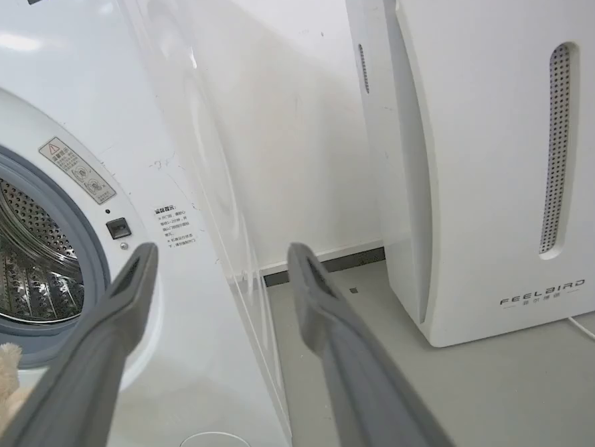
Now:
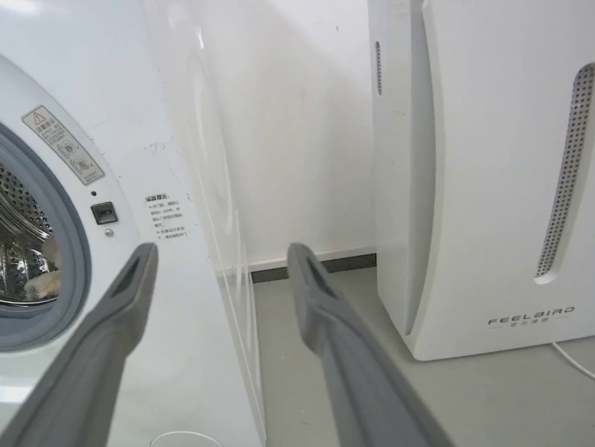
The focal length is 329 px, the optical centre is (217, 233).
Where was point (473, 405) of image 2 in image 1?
[494, 386]
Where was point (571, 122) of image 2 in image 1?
[553, 100]
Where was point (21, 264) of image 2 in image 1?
[43, 286]
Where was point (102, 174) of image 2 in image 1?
[113, 193]
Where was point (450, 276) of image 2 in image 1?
[455, 260]
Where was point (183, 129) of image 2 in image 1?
[182, 145]
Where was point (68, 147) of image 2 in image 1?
[82, 172]
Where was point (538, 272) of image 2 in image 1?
[543, 248]
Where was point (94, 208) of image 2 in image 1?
[108, 224]
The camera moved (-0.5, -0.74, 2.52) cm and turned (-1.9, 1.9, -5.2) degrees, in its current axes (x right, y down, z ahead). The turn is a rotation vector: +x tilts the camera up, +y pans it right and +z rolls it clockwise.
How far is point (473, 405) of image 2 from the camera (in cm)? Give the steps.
Match in image 1: (494, 386)
Lens distortion: too large to triangulate
Estimated depth ≈ 53.9 cm
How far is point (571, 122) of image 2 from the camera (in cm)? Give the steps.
Match in image 1: (553, 100)
Lens distortion: too large to triangulate
Estimated depth ≈ 38.8 cm
